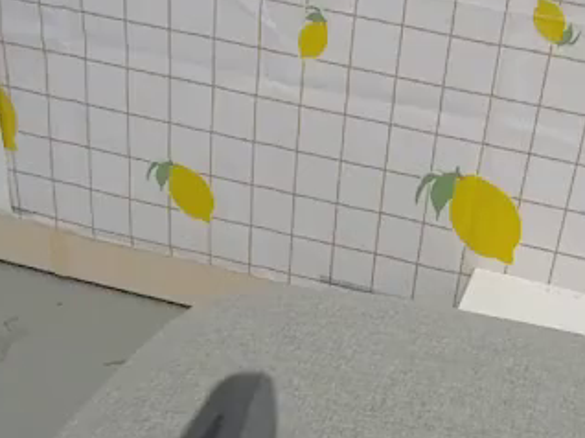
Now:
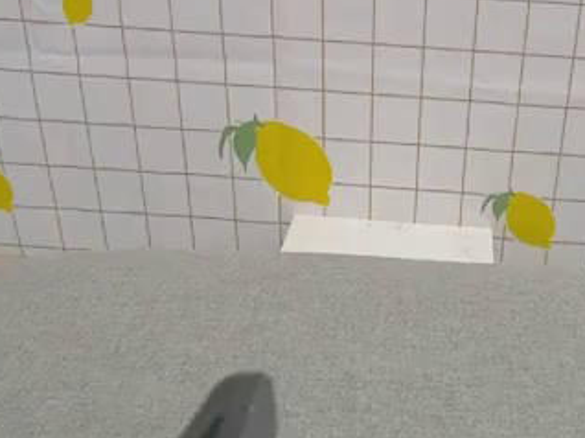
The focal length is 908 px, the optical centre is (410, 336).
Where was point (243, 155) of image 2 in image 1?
[438, 204]
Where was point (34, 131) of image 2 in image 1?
[245, 151]
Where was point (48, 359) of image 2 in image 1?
[314, 396]
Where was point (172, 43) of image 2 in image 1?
[393, 88]
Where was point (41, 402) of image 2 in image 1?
out of view
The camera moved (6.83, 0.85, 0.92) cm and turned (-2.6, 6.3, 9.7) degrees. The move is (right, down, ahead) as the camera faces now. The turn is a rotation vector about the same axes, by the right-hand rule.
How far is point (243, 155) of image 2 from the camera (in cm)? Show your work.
In image 1: (438, 204)
Lens distortion: small
With the camera's turn undone = (438, 204) rotated by (2.6, -6.3, -9.7) degrees = (312, 167)
Disparity in x = 312 - 243 = 69 px
Pixels from centre = 312 - 410 = -98 px
Depth = (focal length × move right - pixels from centre × move ahead) / disparity = (908 × 6.83 - (-98) × 0.92) / 69 = (6201.64 - (-90.16)) / 69 = 6291.8 / 69 = 91.2 cm
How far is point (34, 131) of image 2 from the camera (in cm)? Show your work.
In image 1: (245, 151)
Lens distortion: small
With the camera's turn undone = (245, 151) rotated by (2.6, -6.3, -9.7) degrees = (104, 142)
Disparity in x = 104 - 34 = 70 px
Pixels from centre = 104 - 410 = -306 px
Depth = (focal length × move right - pixels from centre × move ahead) / disparity = (908 × 6.83 - (-306) × 0.92) / 70 = (6201.64 - (-281.52)) / 70 = 6483.16 / 70 = 92.6 cm
